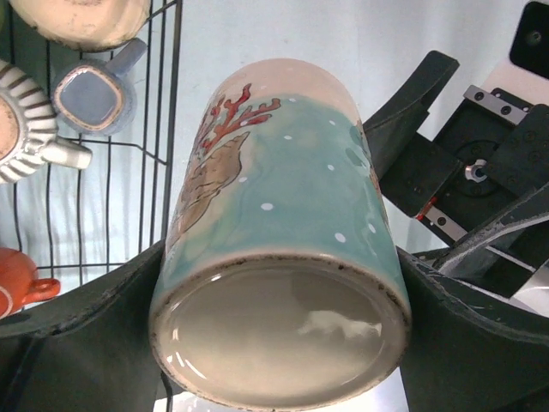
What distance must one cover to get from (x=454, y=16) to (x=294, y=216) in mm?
610

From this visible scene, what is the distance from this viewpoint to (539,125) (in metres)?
0.206

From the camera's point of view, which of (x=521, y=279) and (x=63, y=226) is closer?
(x=521, y=279)

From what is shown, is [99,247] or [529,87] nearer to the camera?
[529,87]

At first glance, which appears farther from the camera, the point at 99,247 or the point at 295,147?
the point at 99,247

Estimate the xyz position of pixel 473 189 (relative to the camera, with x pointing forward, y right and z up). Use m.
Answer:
(0.234, 0.129, 0.011)

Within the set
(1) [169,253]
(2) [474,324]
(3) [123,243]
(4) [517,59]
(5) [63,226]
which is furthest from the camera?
(3) [123,243]

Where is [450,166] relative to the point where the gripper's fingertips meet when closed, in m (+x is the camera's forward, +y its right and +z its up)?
(0.086, 0.110, 0.044)

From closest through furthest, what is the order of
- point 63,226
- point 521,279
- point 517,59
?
point 521,279 → point 517,59 → point 63,226

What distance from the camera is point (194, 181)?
0.119m

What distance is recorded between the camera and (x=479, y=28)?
1.907ft

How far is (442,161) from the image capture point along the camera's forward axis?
23.9 cm

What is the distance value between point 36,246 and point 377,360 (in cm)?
40.4

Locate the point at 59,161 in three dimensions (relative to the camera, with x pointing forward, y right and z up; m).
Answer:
(0.311, -0.178, 0.037)

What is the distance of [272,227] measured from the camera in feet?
0.295

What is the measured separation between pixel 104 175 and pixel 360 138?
1.121 feet

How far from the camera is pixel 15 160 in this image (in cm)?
28.8

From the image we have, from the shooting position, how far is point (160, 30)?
39.1 centimetres

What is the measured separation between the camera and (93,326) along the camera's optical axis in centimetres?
7.9

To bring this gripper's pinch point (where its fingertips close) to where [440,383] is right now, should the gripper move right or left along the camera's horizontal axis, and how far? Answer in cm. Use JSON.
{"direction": "right", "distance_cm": 3.9}

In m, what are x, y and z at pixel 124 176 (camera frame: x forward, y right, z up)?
(0.415, -0.166, 0.033)

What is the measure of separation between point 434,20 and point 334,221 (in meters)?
0.572

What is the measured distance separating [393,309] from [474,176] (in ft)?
0.597

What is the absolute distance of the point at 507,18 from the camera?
60.3 centimetres

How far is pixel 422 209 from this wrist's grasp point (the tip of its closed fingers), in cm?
13.5

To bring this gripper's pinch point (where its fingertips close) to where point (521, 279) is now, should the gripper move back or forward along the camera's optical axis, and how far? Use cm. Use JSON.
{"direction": "forward", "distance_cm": 4.8}

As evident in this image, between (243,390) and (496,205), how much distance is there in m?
0.196
